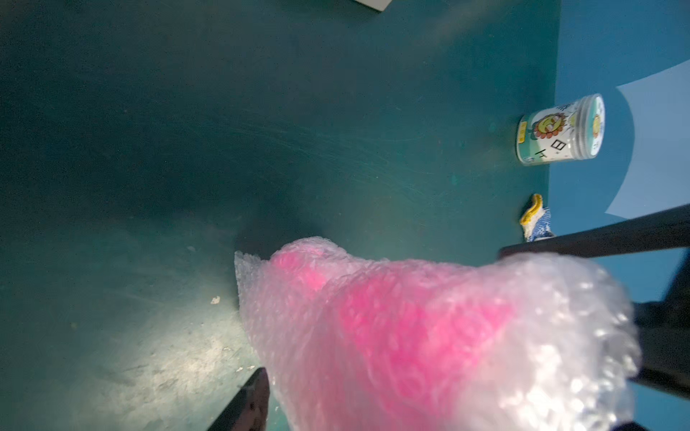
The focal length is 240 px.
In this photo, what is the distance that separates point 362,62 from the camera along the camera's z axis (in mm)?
222

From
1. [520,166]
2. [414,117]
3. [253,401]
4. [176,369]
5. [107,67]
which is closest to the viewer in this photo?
[253,401]

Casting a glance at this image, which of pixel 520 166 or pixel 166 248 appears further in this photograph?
pixel 520 166

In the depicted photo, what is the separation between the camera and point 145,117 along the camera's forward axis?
146mm

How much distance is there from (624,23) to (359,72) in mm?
504

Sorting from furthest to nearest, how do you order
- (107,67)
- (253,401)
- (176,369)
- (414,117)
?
1. (414,117)
2. (176,369)
3. (107,67)
4. (253,401)

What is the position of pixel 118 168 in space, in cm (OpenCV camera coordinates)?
(-13.2, -2.8, 14.2)

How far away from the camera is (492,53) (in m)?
0.332

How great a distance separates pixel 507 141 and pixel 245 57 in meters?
0.389

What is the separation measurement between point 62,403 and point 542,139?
0.566 metres

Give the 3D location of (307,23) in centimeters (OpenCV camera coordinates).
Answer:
(-2.7, -14.6, 19.2)

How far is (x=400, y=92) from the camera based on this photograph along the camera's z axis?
0.824 feet

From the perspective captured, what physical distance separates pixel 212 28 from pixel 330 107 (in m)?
0.095

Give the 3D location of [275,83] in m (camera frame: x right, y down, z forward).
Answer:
(-0.051, -0.097, 0.184)

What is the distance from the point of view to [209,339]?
17.8 centimetres

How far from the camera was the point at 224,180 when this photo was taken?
17.2 centimetres

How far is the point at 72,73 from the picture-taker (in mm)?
128

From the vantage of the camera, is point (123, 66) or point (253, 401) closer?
point (253, 401)

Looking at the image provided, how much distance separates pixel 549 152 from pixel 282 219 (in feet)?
1.380

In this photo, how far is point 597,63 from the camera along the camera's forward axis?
0.418 meters

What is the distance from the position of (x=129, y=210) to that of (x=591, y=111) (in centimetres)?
52.9

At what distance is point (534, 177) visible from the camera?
1.457 ft
